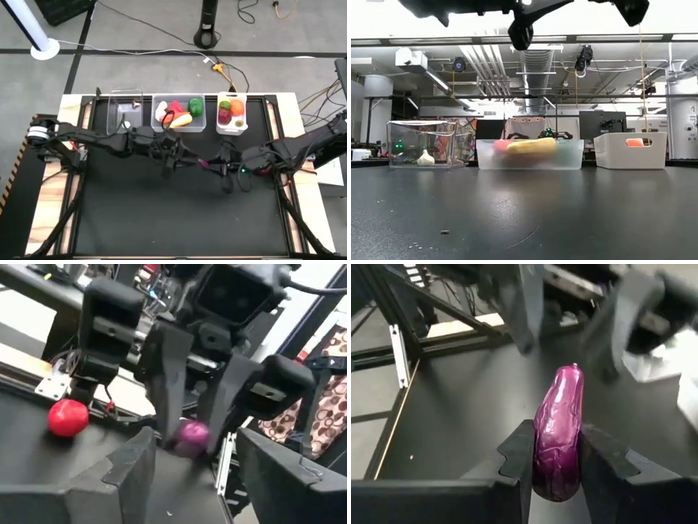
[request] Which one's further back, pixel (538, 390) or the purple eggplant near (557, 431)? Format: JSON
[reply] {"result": "pixel (538, 390)"}
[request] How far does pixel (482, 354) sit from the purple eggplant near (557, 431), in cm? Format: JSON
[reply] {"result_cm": 56.1}
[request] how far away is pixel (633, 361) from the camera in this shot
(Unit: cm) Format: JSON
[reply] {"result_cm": 50.0}
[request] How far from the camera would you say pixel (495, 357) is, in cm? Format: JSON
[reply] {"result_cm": 60.5}
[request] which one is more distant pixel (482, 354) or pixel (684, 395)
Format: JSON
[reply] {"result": "pixel (482, 354)"}
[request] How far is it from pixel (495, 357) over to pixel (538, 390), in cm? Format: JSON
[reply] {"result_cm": 17.5}
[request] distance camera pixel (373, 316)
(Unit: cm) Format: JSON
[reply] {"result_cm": 323.6}
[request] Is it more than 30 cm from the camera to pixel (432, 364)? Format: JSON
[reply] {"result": true}
